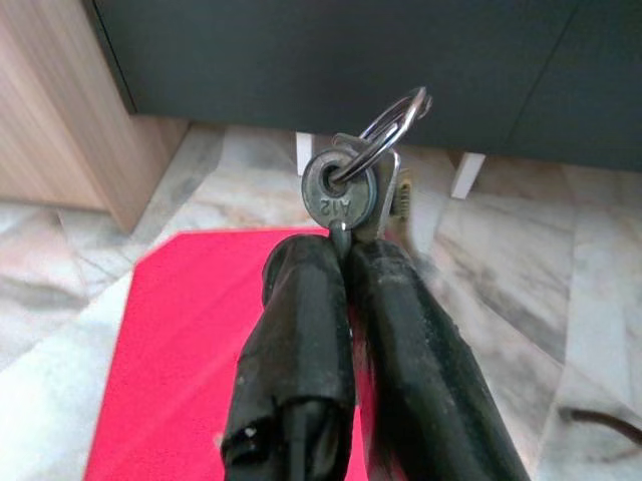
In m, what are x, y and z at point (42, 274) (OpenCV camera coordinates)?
(-0.601, 0.088, 0.889)

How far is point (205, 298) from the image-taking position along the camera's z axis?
13.97 inches

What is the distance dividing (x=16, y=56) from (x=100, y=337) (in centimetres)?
51.0

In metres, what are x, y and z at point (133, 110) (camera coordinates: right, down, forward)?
(-0.392, -0.266, 0.870)

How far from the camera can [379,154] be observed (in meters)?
0.086

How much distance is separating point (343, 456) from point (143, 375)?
0.295 m

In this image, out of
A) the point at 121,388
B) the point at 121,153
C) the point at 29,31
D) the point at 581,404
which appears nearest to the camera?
the point at 121,388

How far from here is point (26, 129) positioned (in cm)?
72.7

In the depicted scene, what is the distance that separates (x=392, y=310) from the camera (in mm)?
63

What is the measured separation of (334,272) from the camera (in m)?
0.073

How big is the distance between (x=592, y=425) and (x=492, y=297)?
28.5cm

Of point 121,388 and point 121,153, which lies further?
point 121,153

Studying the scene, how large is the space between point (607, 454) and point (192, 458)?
76.5 centimetres

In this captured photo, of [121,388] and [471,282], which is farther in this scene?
[471,282]

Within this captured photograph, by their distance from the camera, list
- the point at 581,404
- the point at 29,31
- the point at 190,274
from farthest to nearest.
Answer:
1. the point at 581,404
2. the point at 29,31
3. the point at 190,274

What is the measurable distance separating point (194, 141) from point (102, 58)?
40.1cm

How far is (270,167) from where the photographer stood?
3.634 feet

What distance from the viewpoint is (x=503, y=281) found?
89.9 centimetres

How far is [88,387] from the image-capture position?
2.442 feet

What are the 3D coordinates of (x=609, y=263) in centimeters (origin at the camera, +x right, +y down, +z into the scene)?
(68.9, 6.8, 93.5)

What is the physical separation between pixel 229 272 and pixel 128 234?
0.689m

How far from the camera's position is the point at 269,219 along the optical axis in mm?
992

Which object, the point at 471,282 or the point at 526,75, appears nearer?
the point at 526,75
